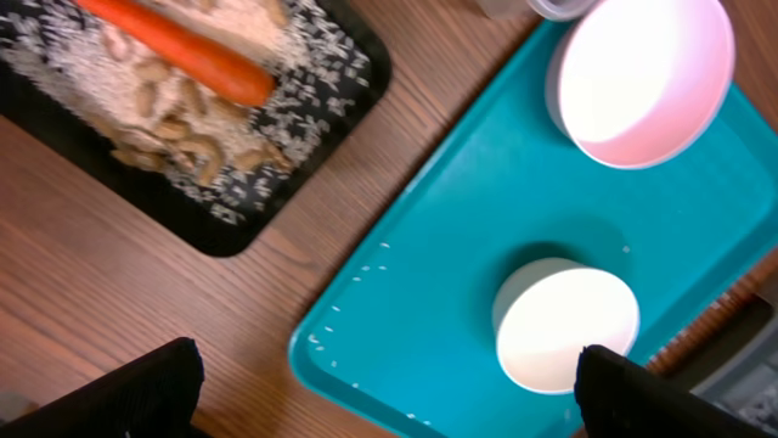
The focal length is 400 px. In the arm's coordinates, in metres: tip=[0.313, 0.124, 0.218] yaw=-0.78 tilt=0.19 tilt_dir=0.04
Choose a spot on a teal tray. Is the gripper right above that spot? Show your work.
Teal tray: pixel (508, 201)
Going straight down, the gripper lands at: (352, 172)
Gap right in the image ≈ 0.128 m
Gap up in the image ≈ -0.024 m
Image right, in the arm's axes = (cos(yaw), sin(yaw)) = (cos(-0.78), sin(-0.78)) = (0.711, -0.703)
Image up, in the arm's axes = (-sin(yaw), cos(yaw)) = (0.703, 0.711)
Move = gap right × image right + gap up × image up = 0.128 × (0.711, -0.703) + (-0.024) × (0.703, 0.711) = (0.074, -0.107) m
Goal = tip + move = (0.313, 0.124) + (0.074, -0.107) = (0.387, 0.017) m
Length of the move = √(0.074² + (-0.107)²) = 0.130 m
Lined up (within 0.02 m)? 0.130 ≥ 0.02, so no
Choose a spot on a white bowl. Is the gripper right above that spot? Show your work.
White bowl: pixel (565, 304)
Going straight down, the gripper lands at: (352, 172)
Gap right in the image ≈ 0.180 m
Gap up in the image ≈ -0.111 m
Image right, in the arm's axes = (cos(yaw), sin(yaw)) = (cos(-0.78), sin(-0.78)) = (0.711, -0.703)
Image up, in the arm's axes = (-sin(yaw), cos(yaw)) = (0.703, 0.711)
Move = gap right × image right + gap up × image up = 0.180 × (0.711, -0.703) + (-0.111) × (0.703, 0.711) = (0.050, -0.205) m
Goal = tip + move = (0.313, 0.124) + (0.050, -0.205) = (0.363, -0.081) m
Length of the move = √(0.050² + (-0.205)²) = 0.211 m
Lined up (within 0.02 m)? 0.211 ≥ 0.02, so no
